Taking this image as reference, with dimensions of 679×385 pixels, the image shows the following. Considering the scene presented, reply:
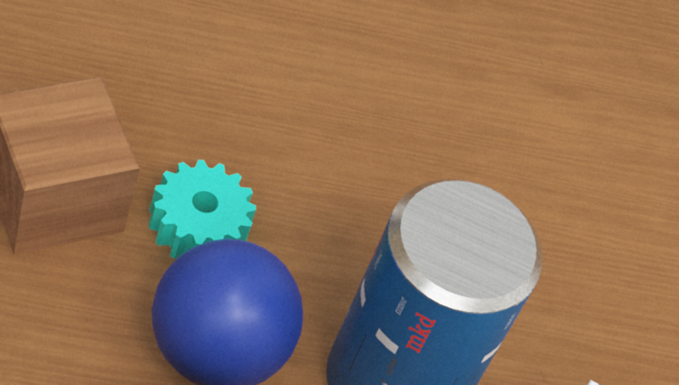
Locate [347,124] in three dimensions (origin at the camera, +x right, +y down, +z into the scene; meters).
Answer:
(0.004, -0.034, 0.932)

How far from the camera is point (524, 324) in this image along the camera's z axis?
886 mm

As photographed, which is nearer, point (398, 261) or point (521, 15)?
point (398, 261)

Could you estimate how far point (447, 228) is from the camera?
754 mm

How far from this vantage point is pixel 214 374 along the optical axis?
78.8 cm

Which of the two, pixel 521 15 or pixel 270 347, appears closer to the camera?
pixel 270 347

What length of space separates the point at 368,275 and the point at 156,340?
0.10 meters

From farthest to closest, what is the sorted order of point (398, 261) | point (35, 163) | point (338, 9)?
point (338, 9), point (35, 163), point (398, 261)

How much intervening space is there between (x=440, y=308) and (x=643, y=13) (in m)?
0.35

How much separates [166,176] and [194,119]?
0.183 ft

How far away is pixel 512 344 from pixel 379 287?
13.7cm

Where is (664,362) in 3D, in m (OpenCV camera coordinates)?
(0.158, 0.082, 0.893)

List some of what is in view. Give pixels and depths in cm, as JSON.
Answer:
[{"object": "gear", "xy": [199, 208], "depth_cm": 87.6}, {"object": "can", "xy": [438, 289], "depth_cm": 73.6}]

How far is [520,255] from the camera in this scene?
0.75m

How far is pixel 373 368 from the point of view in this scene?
79.1 cm

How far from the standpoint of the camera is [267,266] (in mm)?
793

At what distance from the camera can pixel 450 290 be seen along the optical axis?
2.414 ft

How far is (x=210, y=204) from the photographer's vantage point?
2.862 feet
